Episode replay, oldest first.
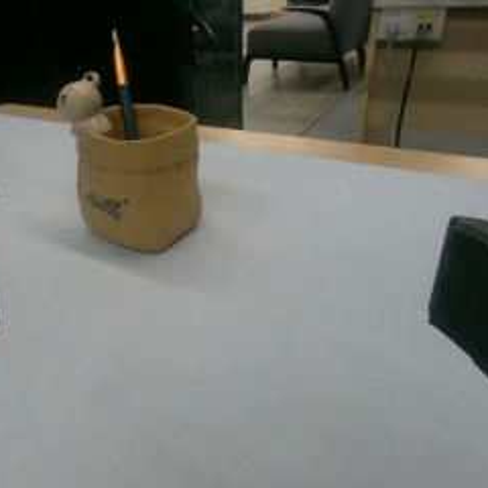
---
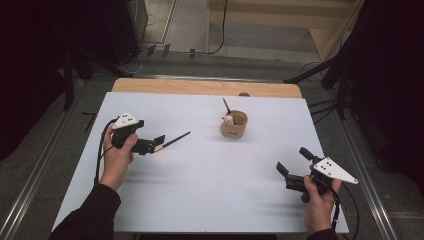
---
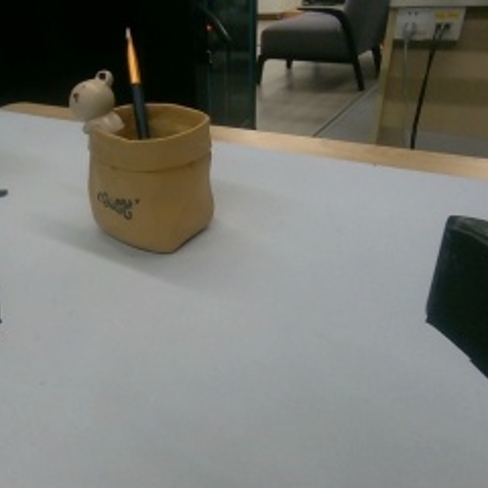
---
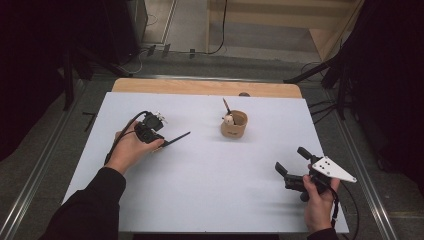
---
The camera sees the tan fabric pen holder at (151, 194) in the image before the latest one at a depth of 26.3 centimetres.
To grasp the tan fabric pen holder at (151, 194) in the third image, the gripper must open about 7.9 centimetres.
